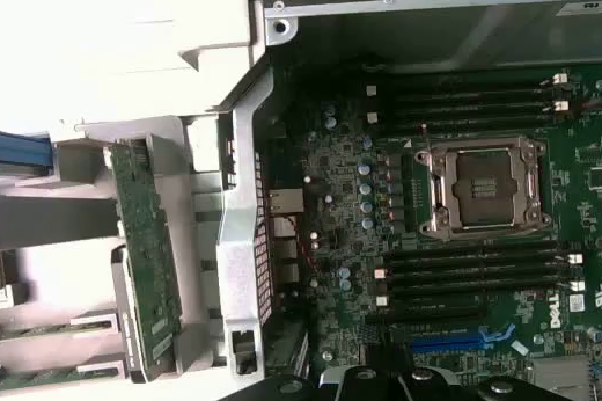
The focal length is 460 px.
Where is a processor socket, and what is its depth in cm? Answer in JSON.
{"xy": [485, 192], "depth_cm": 35.1}
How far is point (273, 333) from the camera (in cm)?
29.9
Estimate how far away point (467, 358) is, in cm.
35.5
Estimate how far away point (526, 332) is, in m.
0.355
